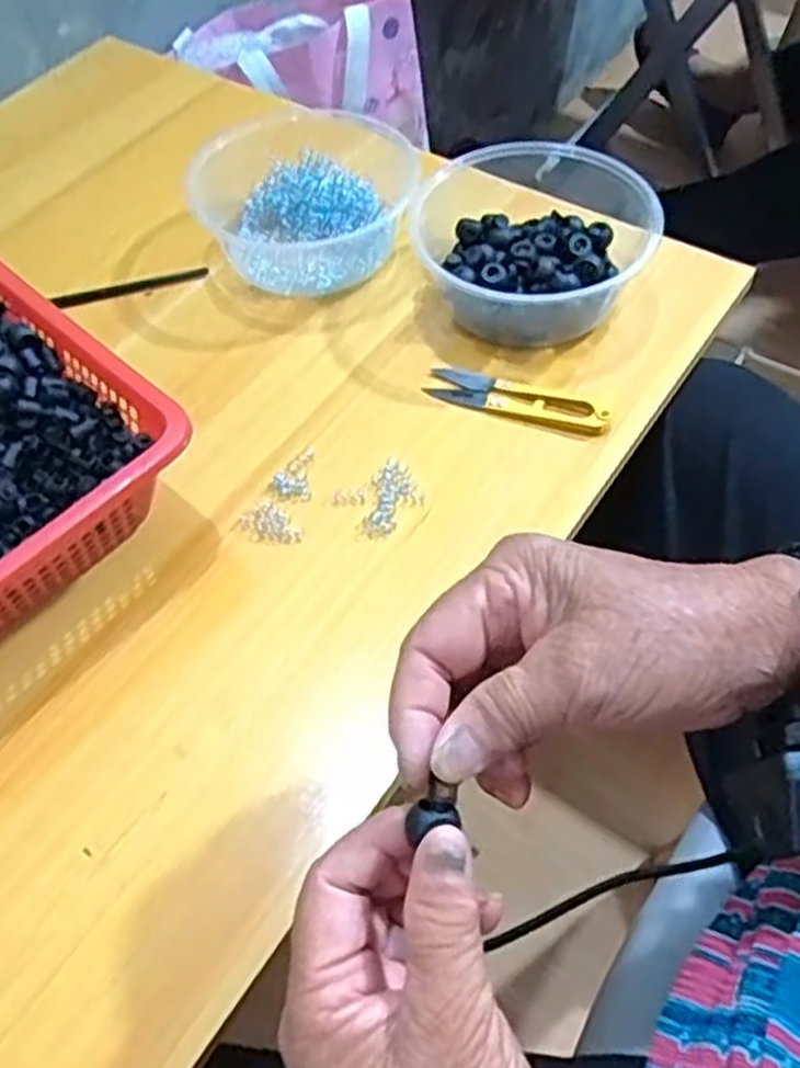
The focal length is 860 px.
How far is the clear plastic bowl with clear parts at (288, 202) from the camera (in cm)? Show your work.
Edges: (185, 184), (418, 184)
Physical size ≈ 15.4 cm
Size in the image = 418 − 185 = 233 px
Depth = focal length × physical size / size in the image = 860 × 15.4 / 233 = 56.8 cm
